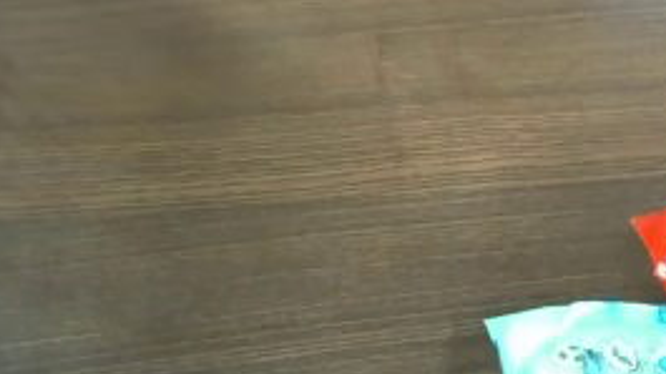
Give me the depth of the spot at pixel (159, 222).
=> I'd estimate 30 centimeters.
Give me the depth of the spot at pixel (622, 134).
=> I'd estimate 34 centimeters.
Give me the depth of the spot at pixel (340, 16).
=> I'd estimate 40 centimeters.
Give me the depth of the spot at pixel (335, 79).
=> I'd estimate 36 centimeters.
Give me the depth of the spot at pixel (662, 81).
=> I'd estimate 37 centimeters.
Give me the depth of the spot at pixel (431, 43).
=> I'd estimate 38 centimeters.
